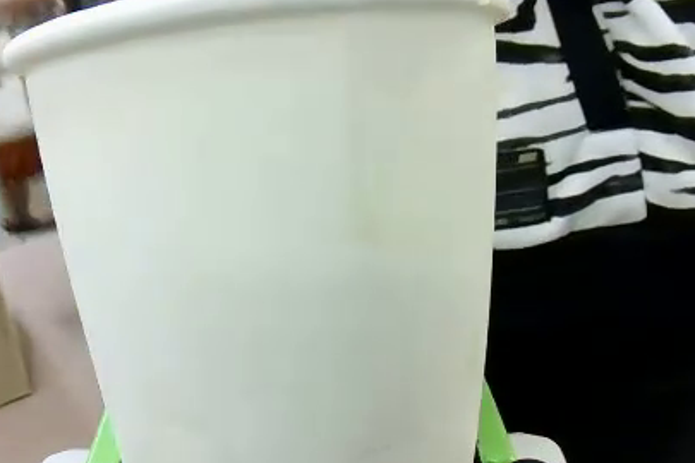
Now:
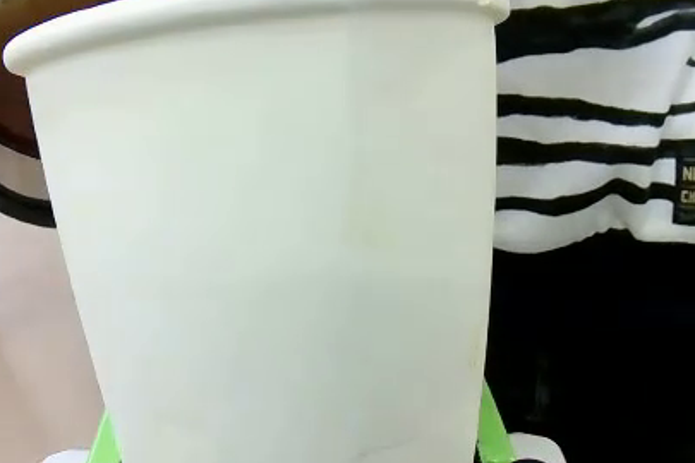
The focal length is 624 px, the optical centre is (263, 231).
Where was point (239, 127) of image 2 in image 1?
moved
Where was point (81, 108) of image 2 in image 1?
on the gripper
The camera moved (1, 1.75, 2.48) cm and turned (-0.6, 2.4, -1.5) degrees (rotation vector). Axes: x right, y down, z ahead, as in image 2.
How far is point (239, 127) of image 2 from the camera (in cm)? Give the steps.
In image 1: it moved, so can't triangulate
Estimated depth ≈ 6.8 cm
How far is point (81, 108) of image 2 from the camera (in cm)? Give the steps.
In image 1: it moves with the camera, so can't triangulate
Estimated depth ≈ 7.3 cm
